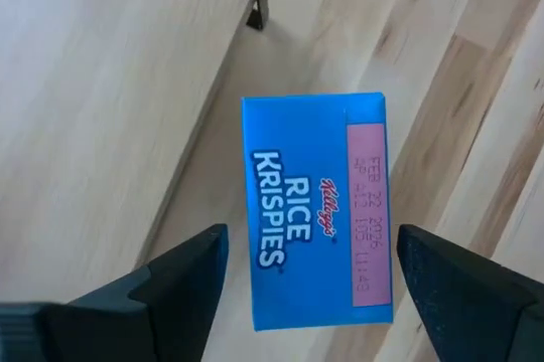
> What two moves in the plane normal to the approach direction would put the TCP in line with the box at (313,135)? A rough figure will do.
0cm left, then 4cm up
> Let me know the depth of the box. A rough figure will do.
around 9cm
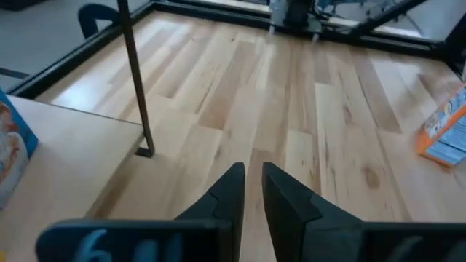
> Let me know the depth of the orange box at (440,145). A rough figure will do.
around 31cm
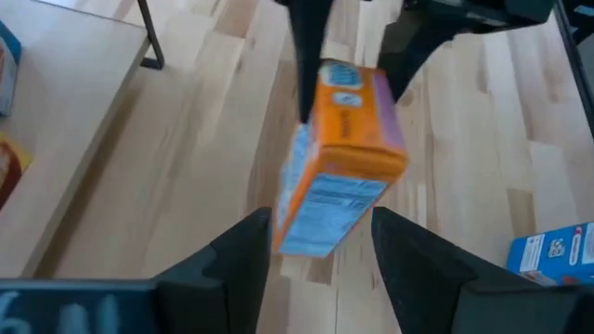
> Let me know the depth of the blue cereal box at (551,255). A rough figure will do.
around 24cm
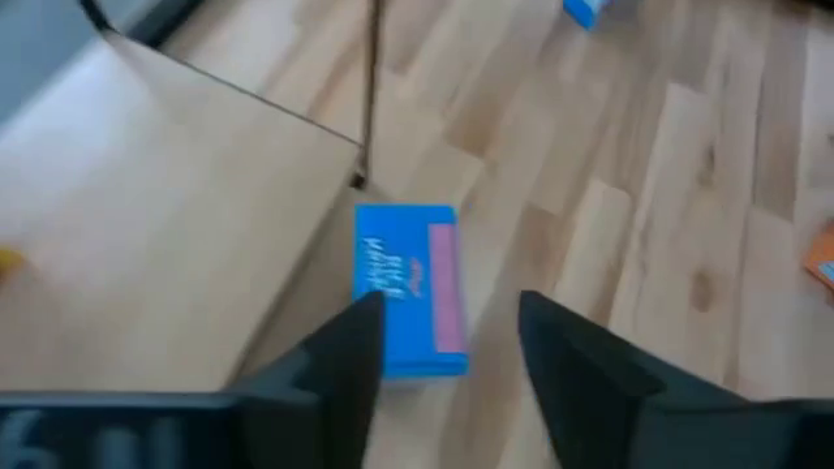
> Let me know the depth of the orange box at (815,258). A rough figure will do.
around 34cm
